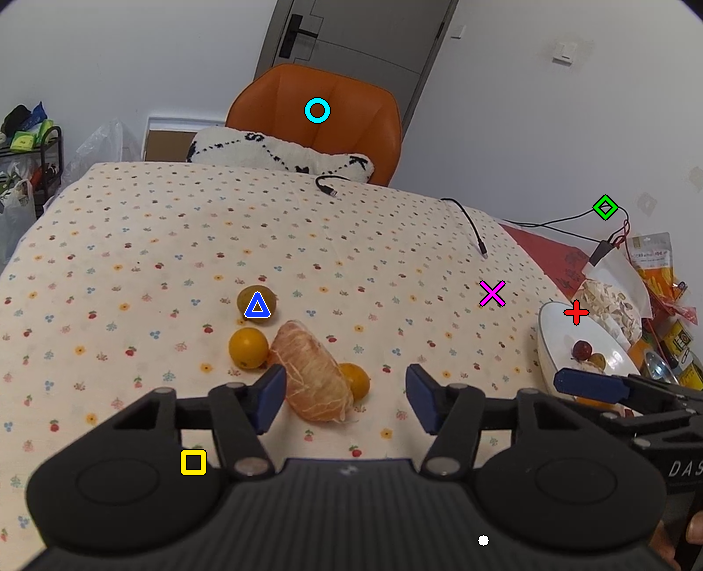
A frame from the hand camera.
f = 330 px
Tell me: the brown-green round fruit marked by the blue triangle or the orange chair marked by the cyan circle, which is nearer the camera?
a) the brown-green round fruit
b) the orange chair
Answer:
a)
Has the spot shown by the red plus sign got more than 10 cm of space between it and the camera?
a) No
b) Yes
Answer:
b)
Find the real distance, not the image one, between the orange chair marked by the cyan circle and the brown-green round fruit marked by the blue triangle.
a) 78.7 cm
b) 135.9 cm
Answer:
a)
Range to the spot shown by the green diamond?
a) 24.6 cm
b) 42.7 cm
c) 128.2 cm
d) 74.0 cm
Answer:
d)
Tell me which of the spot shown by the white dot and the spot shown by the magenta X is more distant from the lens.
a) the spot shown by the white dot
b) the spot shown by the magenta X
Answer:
b)
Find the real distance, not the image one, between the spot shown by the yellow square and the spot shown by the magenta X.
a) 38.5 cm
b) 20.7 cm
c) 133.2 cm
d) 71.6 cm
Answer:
a)
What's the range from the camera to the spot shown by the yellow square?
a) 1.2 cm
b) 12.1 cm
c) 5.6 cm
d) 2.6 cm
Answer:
c)
